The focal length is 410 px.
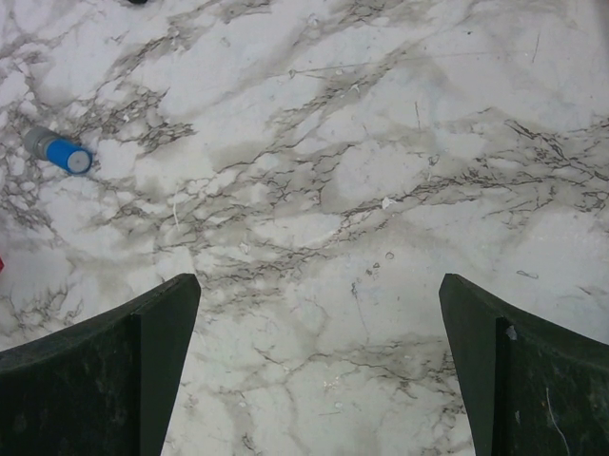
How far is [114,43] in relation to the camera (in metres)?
0.435

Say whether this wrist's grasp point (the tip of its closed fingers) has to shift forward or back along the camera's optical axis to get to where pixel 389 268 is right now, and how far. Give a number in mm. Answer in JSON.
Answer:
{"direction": "forward", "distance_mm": 134}

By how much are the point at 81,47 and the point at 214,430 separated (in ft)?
1.357

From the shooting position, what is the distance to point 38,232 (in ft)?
1.525

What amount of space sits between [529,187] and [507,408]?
0.194 meters

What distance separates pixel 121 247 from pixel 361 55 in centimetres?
27.9

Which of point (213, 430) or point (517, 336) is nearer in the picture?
point (517, 336)

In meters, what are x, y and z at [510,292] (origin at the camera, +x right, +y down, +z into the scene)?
(0.128, 0.040, 0.246)

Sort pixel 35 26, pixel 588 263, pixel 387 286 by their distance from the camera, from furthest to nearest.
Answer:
pixel 35 26
pixel 387 286
pixel 588 263

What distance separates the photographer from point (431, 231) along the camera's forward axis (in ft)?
0.892

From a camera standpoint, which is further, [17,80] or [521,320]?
[17,80]

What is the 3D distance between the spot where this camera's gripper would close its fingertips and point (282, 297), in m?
0.176

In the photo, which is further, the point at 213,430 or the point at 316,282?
the point at 213,430

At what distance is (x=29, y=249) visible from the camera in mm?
469

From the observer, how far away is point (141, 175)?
0.400 metres

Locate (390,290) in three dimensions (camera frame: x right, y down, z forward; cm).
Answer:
(6.0, 4.3, 28.1)

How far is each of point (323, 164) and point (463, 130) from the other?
0.104 m

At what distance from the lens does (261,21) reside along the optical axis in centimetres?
35.1

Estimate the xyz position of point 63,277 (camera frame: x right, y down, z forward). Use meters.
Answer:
(-0.247, 0.051, 0.440)

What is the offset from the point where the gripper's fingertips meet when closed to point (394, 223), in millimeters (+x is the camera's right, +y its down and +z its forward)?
(57, -23, 135)

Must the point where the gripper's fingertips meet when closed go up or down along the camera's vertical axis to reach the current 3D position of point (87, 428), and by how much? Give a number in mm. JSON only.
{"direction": "down", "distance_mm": 20}

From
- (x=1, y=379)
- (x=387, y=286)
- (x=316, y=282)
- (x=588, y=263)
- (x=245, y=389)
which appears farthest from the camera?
(x=245, y=389)

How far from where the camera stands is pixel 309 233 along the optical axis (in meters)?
0.314

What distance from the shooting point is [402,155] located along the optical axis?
0.286 metres

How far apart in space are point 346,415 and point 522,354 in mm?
233

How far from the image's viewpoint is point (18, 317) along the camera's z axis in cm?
46.9

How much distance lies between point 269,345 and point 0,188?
39.9cm
